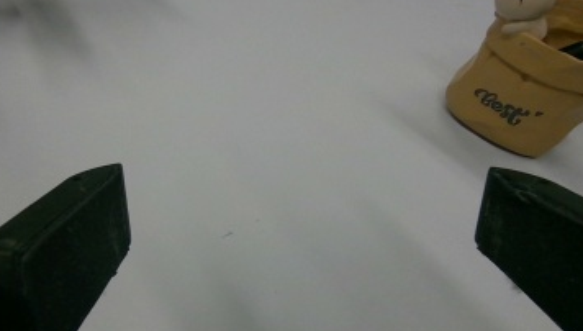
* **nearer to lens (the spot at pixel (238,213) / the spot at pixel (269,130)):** the spot at pixel (238,213)
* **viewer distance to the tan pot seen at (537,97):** 21 cm
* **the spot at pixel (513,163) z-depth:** 25 cm
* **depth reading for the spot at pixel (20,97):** 26 cm
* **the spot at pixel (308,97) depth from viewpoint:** 28 cm
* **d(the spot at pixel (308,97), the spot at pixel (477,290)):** 17 cm
